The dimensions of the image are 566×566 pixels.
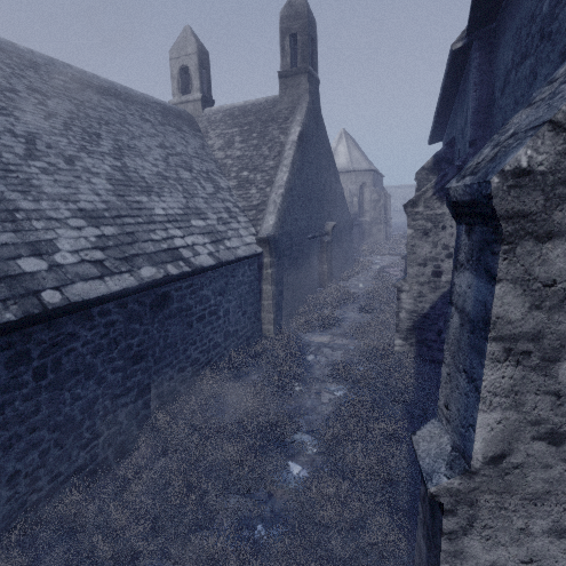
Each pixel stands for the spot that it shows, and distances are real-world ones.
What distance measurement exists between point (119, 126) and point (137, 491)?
9.69 meters

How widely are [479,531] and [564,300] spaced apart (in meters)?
1.54

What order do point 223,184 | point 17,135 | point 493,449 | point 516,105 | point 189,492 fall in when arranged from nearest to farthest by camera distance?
point 493,449
point 189,492
point 516,105
point 17,135
point 223,184

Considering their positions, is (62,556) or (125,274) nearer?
(62,556)

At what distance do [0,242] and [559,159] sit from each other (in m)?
5.87

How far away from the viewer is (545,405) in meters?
2.26

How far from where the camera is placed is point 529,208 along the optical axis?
2.03 m

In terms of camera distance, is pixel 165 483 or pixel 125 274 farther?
pixel 125 274

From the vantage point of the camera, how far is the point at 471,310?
241cm

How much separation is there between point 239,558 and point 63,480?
2.75 metres

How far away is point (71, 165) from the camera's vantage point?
7.16m

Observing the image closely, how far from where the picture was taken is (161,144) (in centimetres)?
1160

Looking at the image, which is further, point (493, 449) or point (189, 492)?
point (189, 492)

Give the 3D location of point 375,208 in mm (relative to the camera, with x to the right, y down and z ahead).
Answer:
(9426, -7713, 38142)

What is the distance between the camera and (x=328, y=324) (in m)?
12.0

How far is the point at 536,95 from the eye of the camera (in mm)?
2459

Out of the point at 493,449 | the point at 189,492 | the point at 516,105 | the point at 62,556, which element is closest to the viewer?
the point at 493,449

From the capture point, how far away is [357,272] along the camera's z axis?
21.3 m

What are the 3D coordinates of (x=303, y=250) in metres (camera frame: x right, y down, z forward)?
(0.76, -1.27, 14.28)

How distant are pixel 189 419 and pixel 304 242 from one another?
9.09 meters

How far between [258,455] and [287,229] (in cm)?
793

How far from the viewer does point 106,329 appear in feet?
18.2

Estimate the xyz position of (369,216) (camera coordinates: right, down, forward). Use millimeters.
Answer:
(8910, -6945, 38447)
